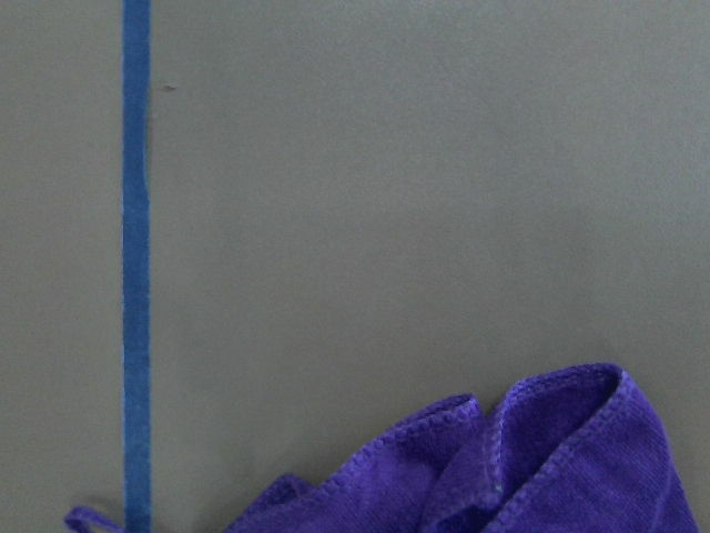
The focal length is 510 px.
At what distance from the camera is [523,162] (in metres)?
0.173

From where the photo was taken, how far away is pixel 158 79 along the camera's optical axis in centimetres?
17.7

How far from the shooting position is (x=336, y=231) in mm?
177

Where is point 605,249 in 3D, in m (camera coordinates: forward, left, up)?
(0.173, -0.084, 0.005)

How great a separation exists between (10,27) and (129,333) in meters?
0.115

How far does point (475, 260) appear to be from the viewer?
0.574 feet

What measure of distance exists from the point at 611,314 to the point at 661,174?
0.163 feet

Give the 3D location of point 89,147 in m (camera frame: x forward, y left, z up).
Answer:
(0.179, 0.093, 0.041)

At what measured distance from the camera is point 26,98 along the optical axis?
0.589 feet

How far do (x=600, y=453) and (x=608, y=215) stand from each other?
0.077m

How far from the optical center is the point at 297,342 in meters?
0.179

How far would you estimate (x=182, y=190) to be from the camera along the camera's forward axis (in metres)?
0.179

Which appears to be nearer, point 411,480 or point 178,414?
point 411,480

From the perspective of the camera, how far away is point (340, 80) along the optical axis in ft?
0.574

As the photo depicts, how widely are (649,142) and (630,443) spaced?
0.099m

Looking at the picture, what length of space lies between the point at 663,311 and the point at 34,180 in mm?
222

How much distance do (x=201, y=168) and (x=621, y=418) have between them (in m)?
0.160

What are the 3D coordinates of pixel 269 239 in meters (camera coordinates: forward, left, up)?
(0.178, 0.030, 0.009)

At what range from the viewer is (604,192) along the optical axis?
172mm
